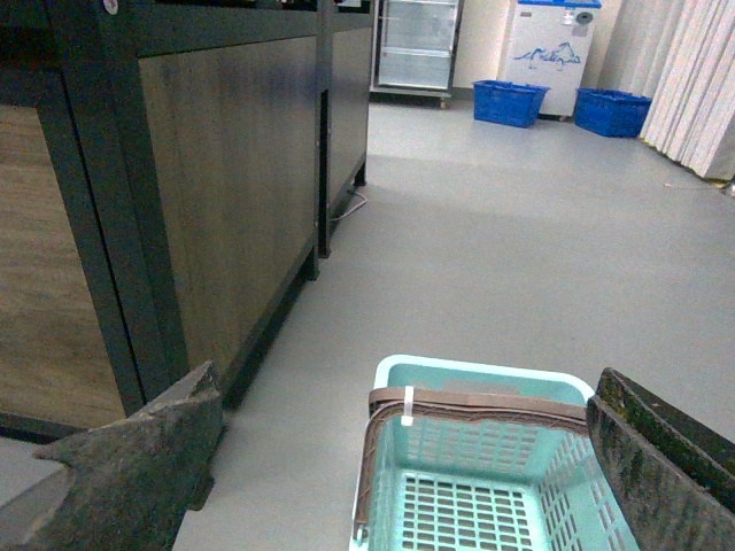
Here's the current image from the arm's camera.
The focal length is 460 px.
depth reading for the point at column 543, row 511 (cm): 65.5
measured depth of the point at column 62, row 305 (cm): 51.8
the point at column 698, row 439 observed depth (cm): 7.3
